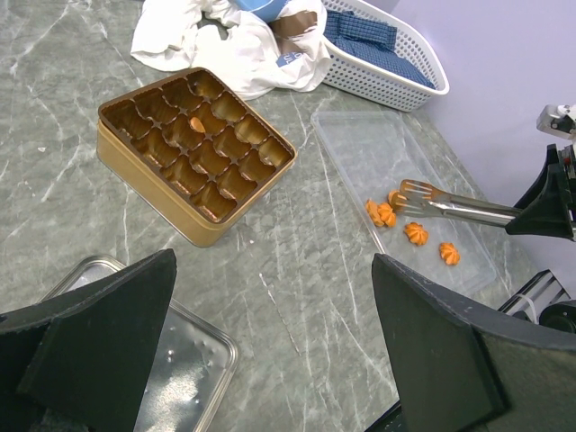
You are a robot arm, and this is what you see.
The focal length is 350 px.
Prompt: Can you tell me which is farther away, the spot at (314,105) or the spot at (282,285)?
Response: The spot at (314,105)

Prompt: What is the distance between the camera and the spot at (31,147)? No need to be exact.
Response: 0.38 m

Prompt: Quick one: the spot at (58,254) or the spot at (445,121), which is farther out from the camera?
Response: The spot at (445,121)

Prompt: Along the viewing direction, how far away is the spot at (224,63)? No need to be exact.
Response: 0.55 m

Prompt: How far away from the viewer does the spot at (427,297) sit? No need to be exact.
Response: 0.09 m

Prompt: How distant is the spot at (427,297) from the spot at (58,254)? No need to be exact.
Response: 0.36 m

